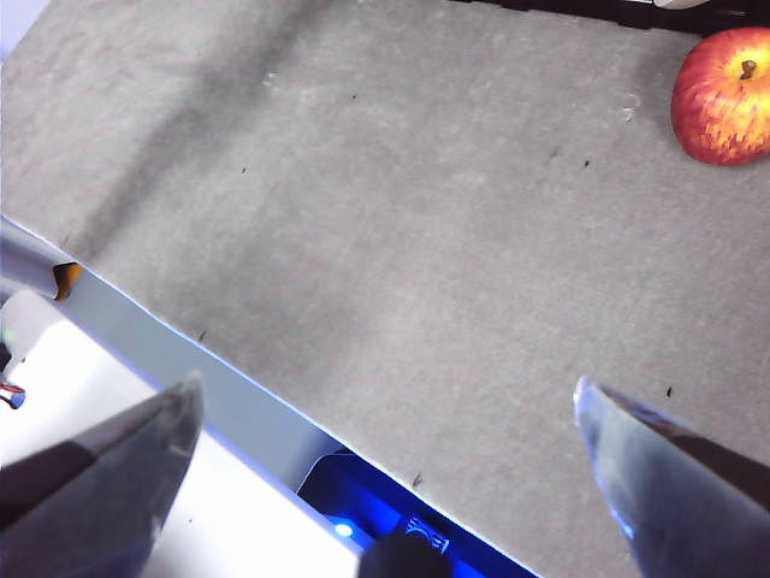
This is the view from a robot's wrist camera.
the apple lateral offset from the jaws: Right: 18.5 cm
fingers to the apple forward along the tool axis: 20.9 cm
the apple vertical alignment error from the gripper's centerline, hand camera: Up: 6.3 cm
